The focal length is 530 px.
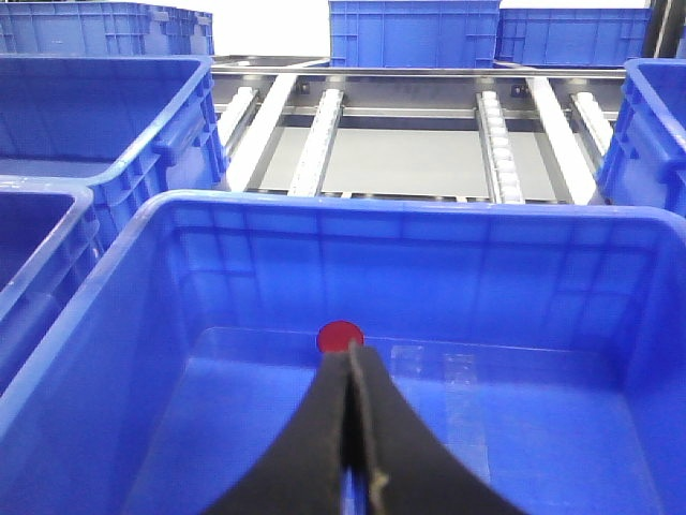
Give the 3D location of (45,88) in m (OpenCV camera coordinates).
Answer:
(-0.416, -0.221, 0.754)

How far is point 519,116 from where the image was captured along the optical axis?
1014 millimetres

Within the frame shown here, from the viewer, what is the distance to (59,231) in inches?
16.23

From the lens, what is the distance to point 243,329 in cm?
53.6

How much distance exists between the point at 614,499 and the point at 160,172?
20.08 inches

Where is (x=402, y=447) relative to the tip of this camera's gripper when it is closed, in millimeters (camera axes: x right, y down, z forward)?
(6, -3, -41)

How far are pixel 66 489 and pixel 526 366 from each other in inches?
15.02

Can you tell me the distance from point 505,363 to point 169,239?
0.33m

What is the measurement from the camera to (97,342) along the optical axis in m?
0.36

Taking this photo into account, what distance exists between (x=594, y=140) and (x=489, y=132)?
0.17 m

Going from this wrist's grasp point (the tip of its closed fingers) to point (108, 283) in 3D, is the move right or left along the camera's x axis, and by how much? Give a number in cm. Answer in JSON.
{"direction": "left", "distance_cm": 16.4}

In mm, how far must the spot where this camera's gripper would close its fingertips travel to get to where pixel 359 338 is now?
317

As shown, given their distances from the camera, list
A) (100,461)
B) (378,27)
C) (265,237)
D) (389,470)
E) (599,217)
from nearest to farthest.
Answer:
(389,470) → (100,461) → (599,217) → (265,237) → (378,27)

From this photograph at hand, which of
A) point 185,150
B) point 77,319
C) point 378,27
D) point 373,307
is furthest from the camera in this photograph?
point 378,27

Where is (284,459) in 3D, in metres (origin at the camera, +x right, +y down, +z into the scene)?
(-0.008, 0.030, 0.074)

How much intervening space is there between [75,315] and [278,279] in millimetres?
185

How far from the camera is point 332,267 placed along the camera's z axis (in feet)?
1.55

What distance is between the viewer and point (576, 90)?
3.288 feet

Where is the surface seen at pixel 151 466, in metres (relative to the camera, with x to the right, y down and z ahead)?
(-0.152, 0.178, 0.429)

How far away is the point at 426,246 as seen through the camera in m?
0.44

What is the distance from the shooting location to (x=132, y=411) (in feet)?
1.34

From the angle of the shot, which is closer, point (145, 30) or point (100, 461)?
point (100, 461)

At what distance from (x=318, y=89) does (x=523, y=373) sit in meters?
0.75

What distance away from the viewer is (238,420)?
1.511 ft

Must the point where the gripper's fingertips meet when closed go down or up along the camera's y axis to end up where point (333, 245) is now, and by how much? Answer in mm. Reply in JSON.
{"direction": "up", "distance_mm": 32}

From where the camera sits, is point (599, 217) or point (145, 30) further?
point (145, 30)

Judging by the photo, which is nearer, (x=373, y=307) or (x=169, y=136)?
(x=373, y=307)
